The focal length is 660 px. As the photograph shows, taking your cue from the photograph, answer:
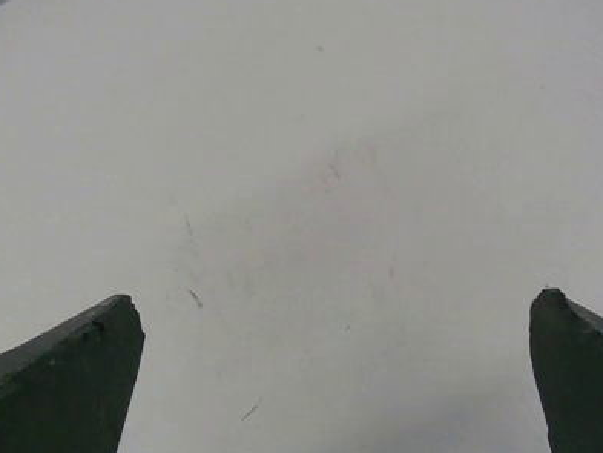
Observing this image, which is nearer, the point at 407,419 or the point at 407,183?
the point at 407,419

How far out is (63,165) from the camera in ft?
1.300

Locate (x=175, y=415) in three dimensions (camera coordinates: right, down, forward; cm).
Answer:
(-6.0, 8.9, 31.7)

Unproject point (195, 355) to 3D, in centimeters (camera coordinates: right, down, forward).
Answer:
(-5.2, 6.2, 32.6)

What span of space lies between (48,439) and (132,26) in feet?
1.194

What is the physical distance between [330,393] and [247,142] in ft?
0.477

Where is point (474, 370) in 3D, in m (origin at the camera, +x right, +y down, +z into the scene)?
(0.075, 0.062, 0.283)

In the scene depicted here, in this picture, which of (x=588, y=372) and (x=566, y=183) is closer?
(x=588, y=372)

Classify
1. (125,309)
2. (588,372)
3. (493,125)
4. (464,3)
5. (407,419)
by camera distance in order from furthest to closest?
1. (464,3)
2. (493,125)
3. (407,419)
4. (125,309)
5. (588,372)

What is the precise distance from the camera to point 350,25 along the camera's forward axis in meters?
0.373

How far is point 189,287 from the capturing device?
34.0 cm

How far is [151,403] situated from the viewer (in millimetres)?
323

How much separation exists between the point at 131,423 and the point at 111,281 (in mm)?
76

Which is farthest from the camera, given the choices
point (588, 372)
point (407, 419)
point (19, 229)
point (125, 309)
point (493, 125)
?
point (19, 229)

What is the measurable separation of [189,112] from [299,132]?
7.1 cm

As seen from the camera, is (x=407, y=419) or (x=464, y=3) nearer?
(x=407, y=419)

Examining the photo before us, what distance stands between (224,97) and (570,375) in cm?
29.5

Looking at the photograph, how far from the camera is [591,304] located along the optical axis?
0.277 meters

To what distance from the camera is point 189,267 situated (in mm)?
345

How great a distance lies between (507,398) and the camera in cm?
27.4

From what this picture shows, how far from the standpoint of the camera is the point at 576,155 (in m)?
0.304

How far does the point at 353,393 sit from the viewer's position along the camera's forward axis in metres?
0.295

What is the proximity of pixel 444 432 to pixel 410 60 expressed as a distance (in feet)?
0.633
